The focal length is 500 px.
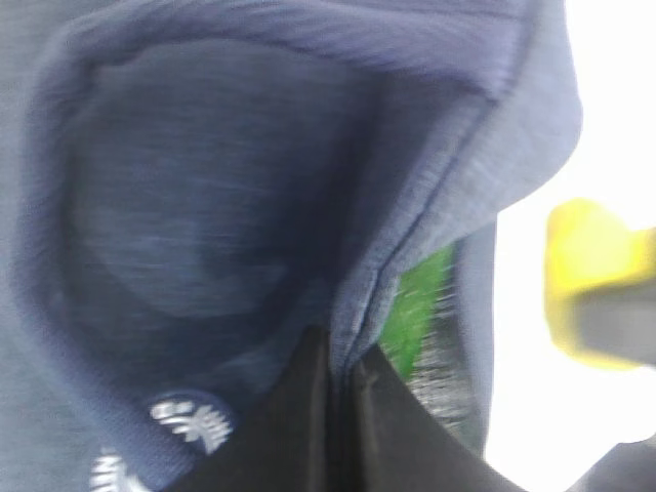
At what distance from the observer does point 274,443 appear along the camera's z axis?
7.2 cm

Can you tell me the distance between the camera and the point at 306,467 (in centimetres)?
6.6

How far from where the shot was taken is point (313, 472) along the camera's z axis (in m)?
0.065

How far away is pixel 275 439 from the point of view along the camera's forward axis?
2.87 inches

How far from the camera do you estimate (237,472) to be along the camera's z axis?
0.064 meters

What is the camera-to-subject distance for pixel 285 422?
0.077 meters

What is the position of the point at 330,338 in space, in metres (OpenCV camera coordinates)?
(0.001, 0.023, 0.108)

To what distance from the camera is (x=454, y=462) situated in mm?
67

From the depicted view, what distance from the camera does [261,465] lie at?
6.6 cm

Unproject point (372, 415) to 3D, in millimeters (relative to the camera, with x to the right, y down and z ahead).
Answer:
(7, 29, 80)

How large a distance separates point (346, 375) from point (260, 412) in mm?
22

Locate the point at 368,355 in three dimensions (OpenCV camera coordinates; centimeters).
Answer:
(0.8, 2.5, 10.0)

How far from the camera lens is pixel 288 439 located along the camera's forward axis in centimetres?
7.3

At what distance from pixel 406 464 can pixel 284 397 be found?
26 mm
